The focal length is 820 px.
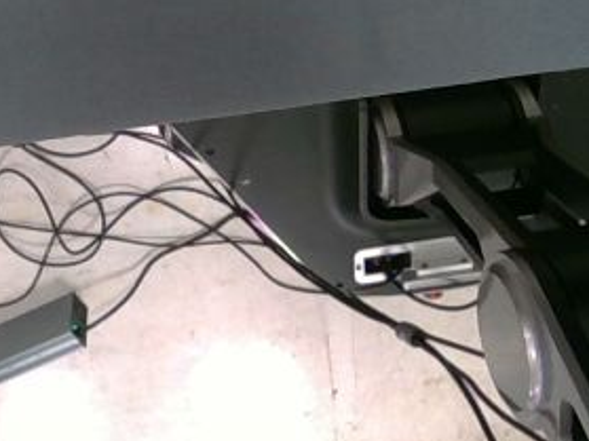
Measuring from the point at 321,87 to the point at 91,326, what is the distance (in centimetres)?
128.5

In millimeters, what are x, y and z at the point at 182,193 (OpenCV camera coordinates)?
(-179, -44, 1301)

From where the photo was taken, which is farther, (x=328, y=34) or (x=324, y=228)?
(x=324, y=228)

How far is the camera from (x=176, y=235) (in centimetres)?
135.3

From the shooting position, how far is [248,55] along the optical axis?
0.229 m

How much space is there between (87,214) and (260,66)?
1.114m

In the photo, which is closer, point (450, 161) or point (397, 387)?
point (450, 161)

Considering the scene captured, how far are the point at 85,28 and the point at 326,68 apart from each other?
0.069 meters

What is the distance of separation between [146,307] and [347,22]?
1.262 m

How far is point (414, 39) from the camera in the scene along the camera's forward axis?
0.236 m

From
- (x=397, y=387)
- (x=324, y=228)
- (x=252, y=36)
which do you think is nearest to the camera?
(x=252, y=36)

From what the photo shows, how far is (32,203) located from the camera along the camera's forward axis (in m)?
1.266

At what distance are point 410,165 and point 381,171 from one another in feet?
0.220

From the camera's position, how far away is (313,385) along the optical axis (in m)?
1.637

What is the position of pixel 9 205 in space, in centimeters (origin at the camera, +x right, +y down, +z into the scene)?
(-45.3, -2.3, 126.1)

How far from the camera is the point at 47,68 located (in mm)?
220

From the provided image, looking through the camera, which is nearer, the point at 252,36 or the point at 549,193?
the point at 252,36

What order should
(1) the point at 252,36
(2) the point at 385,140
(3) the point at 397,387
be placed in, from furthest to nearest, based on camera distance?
(3) the point at 397,387, (2) the point at 385,140, (1) the point at 252,36

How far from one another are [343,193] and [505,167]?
7.40 inches

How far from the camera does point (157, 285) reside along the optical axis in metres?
1.416

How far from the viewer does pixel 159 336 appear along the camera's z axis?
1492mm

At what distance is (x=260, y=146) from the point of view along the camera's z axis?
2.990ft

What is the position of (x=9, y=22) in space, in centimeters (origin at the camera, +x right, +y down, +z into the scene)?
(-7.6, -5.3, 20.9)
